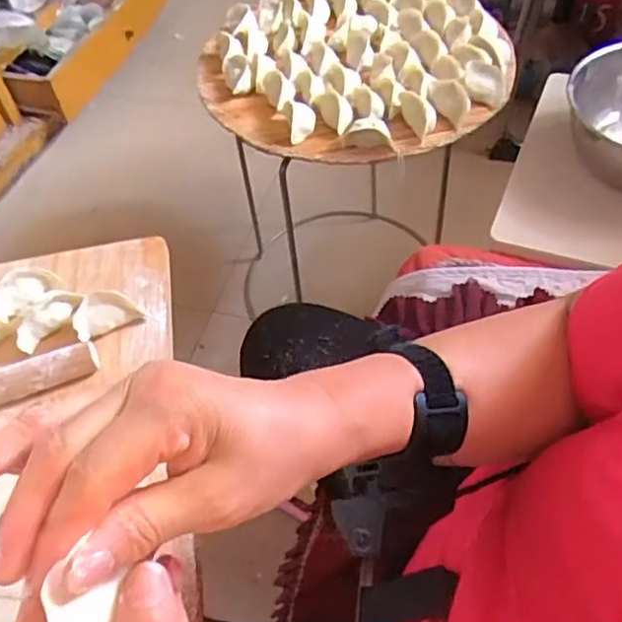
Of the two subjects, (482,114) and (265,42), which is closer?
(482,114)

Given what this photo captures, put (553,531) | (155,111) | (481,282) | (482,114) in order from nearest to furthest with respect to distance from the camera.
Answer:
(553,531), (481,282), (482,114), (155,111)

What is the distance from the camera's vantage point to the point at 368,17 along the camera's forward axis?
90.5cm

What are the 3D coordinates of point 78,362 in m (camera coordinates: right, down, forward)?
(-0.184, 0.041, 0.518)

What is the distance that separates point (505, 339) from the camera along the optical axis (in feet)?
1.204

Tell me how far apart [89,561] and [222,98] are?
0.745 meters

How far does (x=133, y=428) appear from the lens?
0.228m

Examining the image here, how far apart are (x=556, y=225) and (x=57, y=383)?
0.550 meters

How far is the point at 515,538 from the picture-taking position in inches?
12.98

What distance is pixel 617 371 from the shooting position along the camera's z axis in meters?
0.321

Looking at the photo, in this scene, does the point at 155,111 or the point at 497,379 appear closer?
the point at 497,379

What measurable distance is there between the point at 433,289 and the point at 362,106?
10.79 inches

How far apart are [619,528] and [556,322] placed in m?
0.138

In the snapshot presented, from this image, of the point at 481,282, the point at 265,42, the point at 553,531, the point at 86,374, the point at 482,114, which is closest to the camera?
the point at 553,531

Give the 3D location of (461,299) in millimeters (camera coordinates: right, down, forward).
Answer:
(160, -12, 692)

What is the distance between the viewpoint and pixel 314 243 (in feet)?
3.853

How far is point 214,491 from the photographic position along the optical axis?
0.240 m

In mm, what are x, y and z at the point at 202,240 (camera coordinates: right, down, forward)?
(-224, -146, 1353)

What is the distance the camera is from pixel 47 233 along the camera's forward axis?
4.724 feet

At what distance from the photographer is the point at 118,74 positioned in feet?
5.282

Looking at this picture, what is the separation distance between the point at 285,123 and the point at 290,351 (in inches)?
13.85

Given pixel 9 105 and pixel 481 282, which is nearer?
pixel 481 282

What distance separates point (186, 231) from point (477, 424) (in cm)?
111.4
